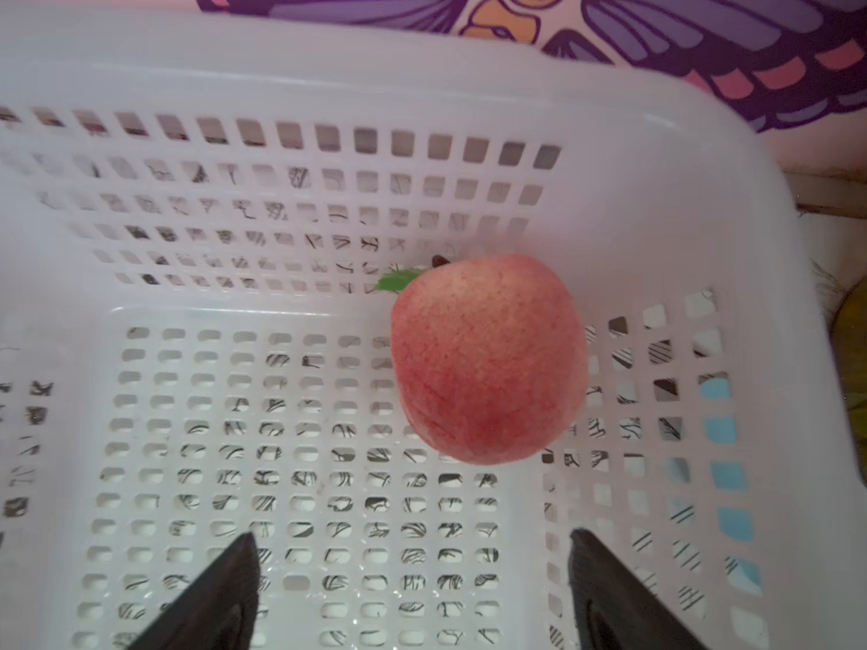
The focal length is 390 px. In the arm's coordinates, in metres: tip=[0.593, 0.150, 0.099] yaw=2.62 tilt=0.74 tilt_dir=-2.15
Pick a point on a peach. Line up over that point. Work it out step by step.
Peach: at (489, 348)
Going straight down, the gripper lands at: (405, 510)
Error right in the image ~ 0.021 m
Error up in the image ~ 0.050 m
Image right, in the arm's axes = (cos(yaw), sin(yaw)) = (cos(2.62), sin(2.62)) = (-0.867, 0.498)
Image up, in the arm's axes = (-sin(yaw), cos(yaw)) = (-0.498, -0.867)
Move = error right * image right + error up * image up = 0.021 * (-0.867, 0.498) + 0.050 * (-0.498, -0.867) = (-0.043, -0.033) m
Target = tip + move = (0.593, 0.150) + (-0.043, -0.033) = (0.550, 0.117) m
Length of the move = sqrt((-0.043)**2 + (-0.033)**2) = 0.054 m
Lined up before moving (within 0.02 m)? 0.054 >= 0.02, so no
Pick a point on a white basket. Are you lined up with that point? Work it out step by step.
White basket: at (180, 344)
Going straight down, the gripper lands at: (405, 510)
Error right in the image ~ -0.105 m
Error up in the image ~ 0.066 m
Image right, in the arm's axes = (cos(yaw), sin(yaw)) = (cos(2.62), sin(2.62)) = (-0.867, 0.498)
Image up, in the arm's axes = (-sin(yaw), cos(yaw)) = (-0.498, -0.867)
Move = error right * image right + error up * image up = -0.105 * (-0.867, 0.498) + 0.066 * (-0.498, -0.867) = (0.058, -0.110) m
Target = tip + move = (0.593, 0.150) + (0.058, -0.110) = (0.651, 0.040) m
Length of the move = sqrt(0.058**2 + (-0.110)**2) = 0.124 m
Lined up (within 0.02 m)? 0.124 >= 0.02, so no
